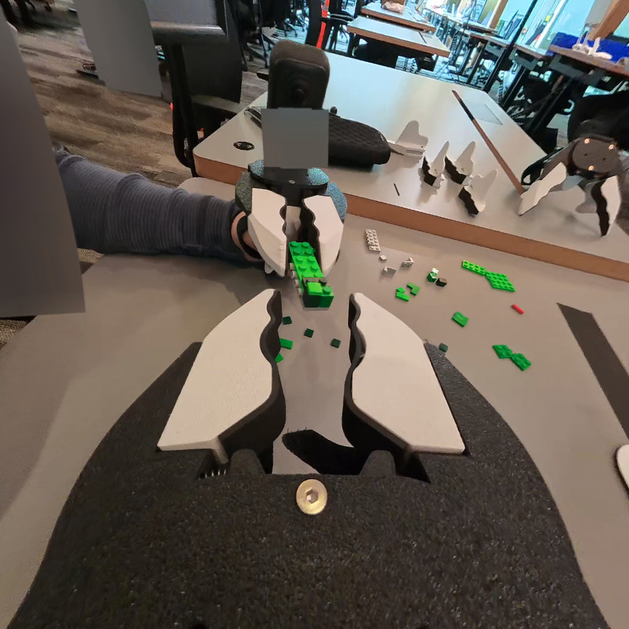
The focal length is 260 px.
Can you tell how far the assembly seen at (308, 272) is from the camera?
167 millimetres
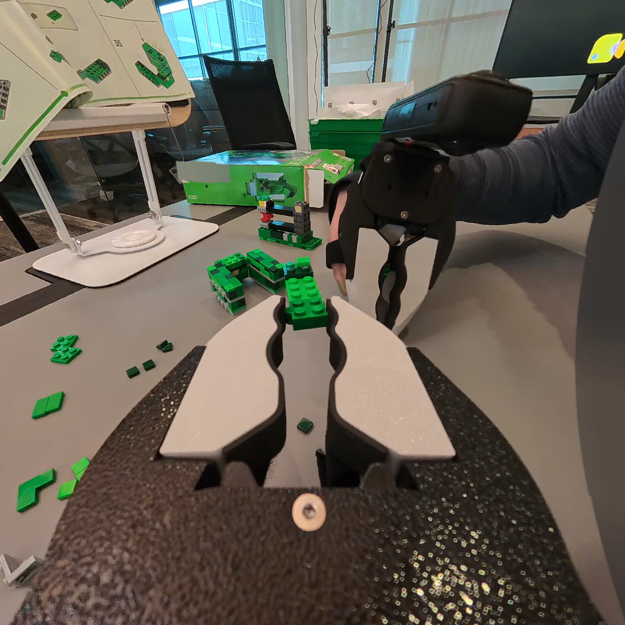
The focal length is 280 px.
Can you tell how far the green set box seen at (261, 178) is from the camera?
534 millimetres
